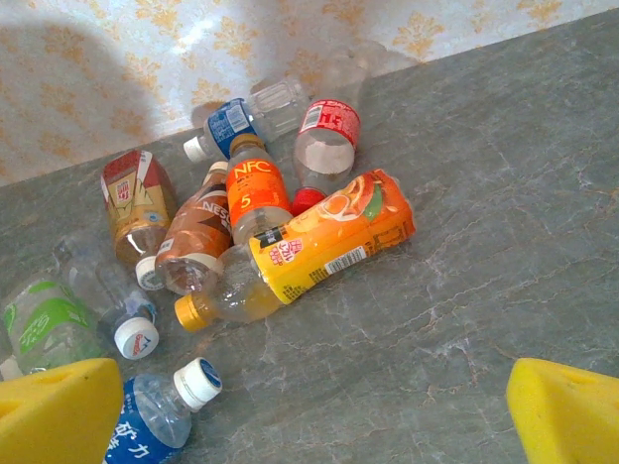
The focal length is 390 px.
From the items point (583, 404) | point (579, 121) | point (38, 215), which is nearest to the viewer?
point (583, 404)

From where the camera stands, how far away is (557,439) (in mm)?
76

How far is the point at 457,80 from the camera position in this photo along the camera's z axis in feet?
1.465

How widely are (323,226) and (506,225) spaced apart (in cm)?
15.1

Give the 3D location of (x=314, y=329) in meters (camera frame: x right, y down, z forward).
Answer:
(0.004, 0.079, 0.313)

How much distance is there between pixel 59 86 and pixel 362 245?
19.98 inches

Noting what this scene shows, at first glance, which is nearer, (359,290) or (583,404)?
(583,404)

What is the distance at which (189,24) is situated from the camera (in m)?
0.469

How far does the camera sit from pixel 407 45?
0.478 m

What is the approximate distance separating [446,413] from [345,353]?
80 mm

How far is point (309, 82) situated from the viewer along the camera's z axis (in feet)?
1.711

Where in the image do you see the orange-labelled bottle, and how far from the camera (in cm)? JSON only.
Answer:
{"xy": [329, 238], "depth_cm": 29.5}

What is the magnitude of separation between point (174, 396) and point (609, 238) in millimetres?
333

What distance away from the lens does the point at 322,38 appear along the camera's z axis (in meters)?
0.476

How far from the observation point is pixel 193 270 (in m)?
0.336

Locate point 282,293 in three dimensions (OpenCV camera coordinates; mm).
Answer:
(-21, 48, 301)

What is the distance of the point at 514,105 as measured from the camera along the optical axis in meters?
0.394

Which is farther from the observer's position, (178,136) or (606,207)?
(178,136)
